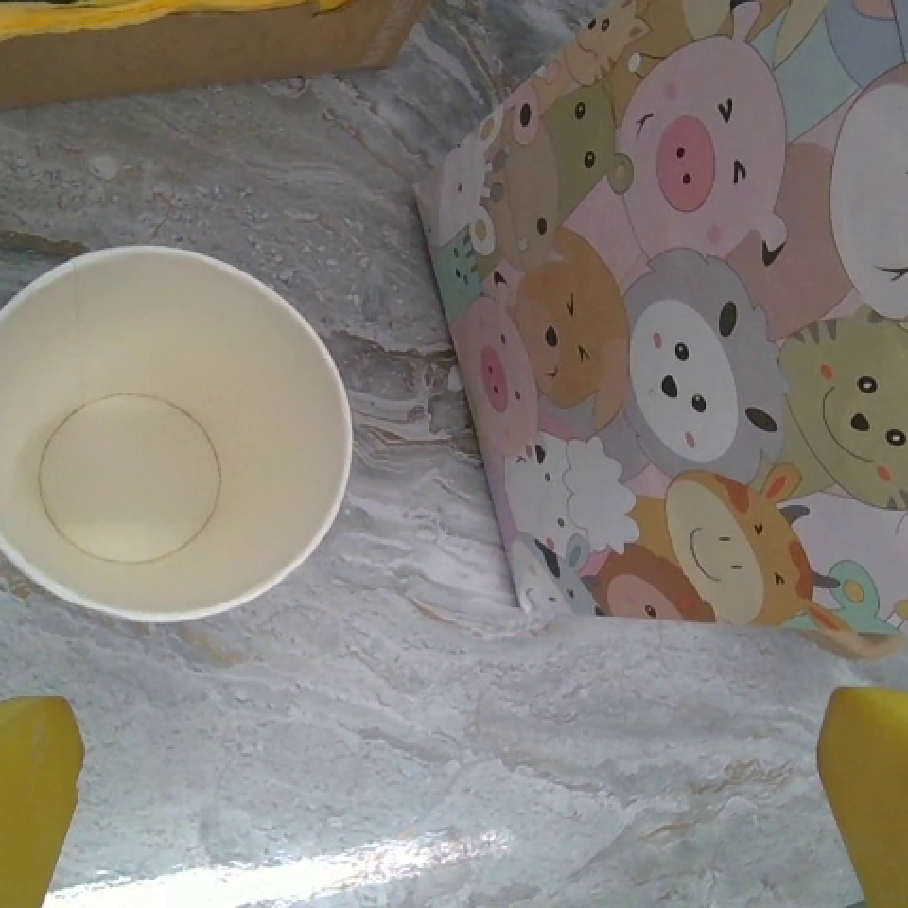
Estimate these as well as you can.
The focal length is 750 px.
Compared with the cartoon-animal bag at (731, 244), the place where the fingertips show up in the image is lower.
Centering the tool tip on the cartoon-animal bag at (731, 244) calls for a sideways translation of 7.8 centimetres right.
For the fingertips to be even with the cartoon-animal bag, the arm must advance 14.0 centimetres.
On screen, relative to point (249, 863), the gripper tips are higher.
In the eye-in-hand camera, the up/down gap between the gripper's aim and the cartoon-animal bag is 3.6 centimetres up.
